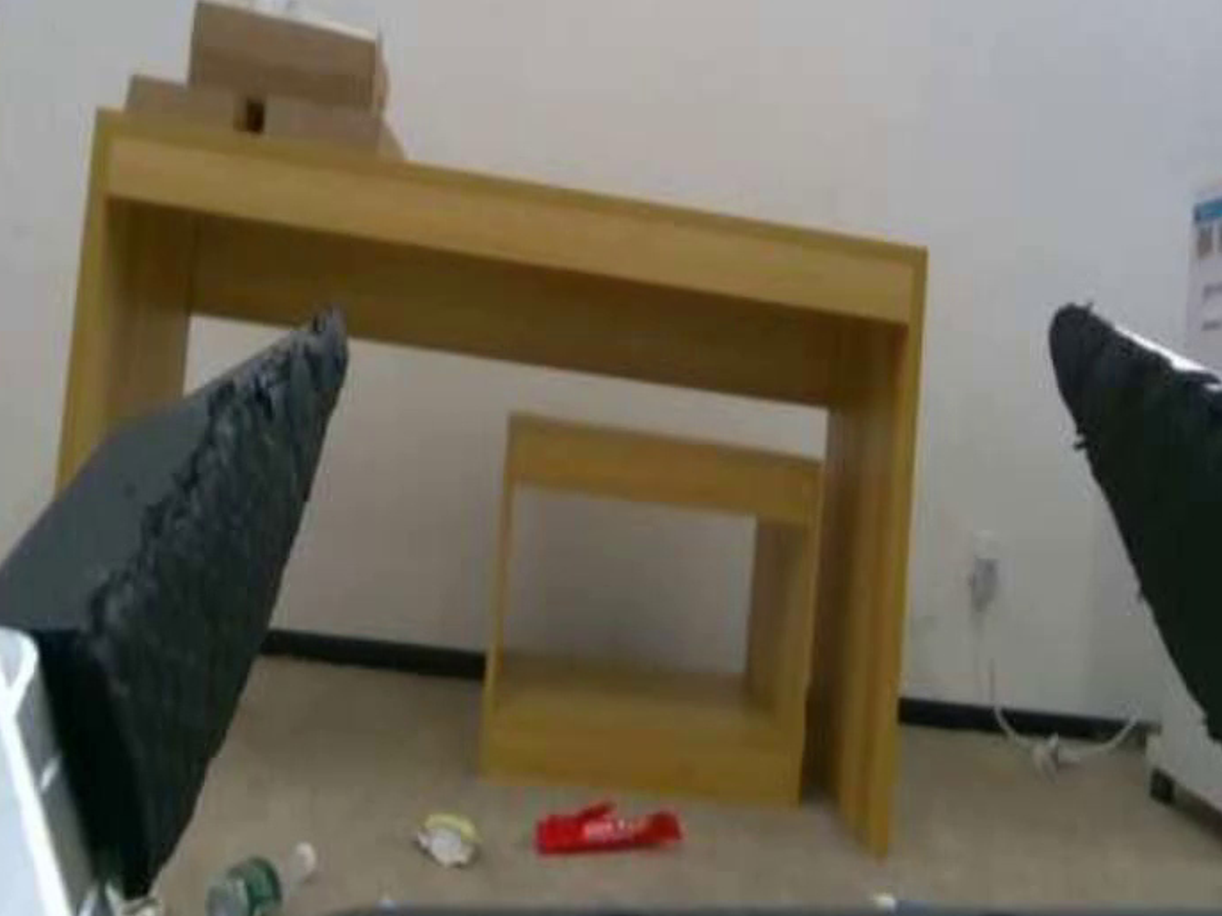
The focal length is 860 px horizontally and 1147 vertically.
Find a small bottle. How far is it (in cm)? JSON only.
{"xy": [251, 890], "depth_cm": 100.6}
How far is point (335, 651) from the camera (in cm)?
191.1
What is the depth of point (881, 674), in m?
1.456
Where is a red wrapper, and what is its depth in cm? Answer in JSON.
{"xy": [607, 827], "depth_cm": 130.7}
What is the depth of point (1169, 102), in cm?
224.1
